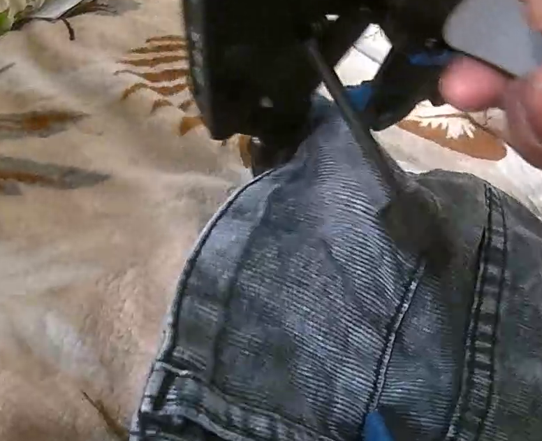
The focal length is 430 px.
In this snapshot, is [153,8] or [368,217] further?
[153,8]

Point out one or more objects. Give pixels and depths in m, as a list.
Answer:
- pants (343, 353): 0.107 m

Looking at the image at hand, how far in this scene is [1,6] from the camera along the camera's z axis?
0.20 metres

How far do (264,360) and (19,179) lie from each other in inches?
4.87

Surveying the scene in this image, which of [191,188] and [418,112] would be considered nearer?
[191,188]

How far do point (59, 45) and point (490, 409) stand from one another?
0.28 meters

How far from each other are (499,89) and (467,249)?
0.216 ft

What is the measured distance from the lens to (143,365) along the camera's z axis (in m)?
0.12

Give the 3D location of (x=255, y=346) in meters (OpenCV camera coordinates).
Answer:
(-0.004, 0.032, 0.106)

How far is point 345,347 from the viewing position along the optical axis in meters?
0.11

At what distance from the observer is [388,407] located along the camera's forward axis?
0.10 metres

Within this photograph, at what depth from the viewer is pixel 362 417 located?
10.0 cm

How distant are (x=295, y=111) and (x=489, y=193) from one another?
0.263ft

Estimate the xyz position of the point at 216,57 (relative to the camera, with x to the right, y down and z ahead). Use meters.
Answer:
(-0.012, -0.039, 0.096)

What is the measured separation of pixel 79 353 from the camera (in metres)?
0.11

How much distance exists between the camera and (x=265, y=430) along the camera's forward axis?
91 mm

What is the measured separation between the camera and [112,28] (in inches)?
10.23

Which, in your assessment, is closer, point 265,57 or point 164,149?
point 265,57
